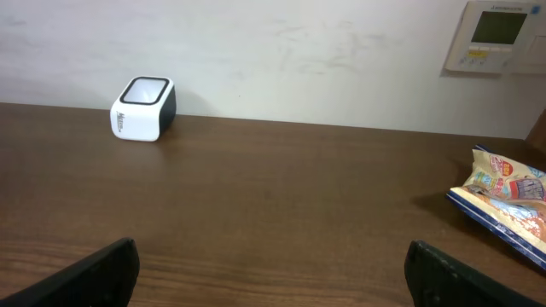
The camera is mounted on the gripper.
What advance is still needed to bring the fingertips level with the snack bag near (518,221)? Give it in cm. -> The along-axis distance from the fingertips to the snack bag near (518,221) works out to 17.6 cm.
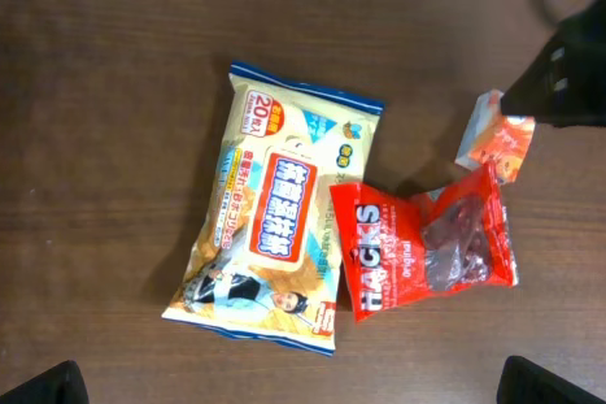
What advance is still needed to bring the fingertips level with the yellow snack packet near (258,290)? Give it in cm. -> The along-axis distance from the fingertips to the yellow snack packet near (258,290) works out to 20.0 cm.
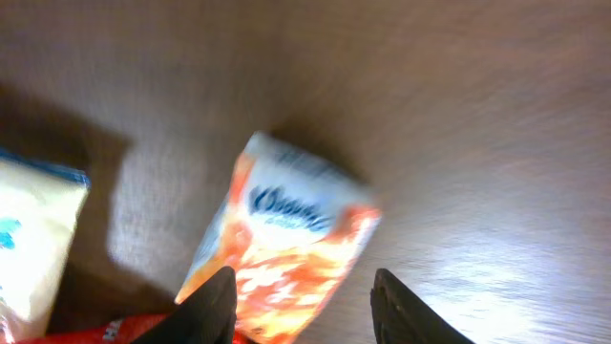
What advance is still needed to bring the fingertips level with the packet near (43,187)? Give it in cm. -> The along-axis distance from the fingertips to the packet near (43,187) works out to 3.9 cm.
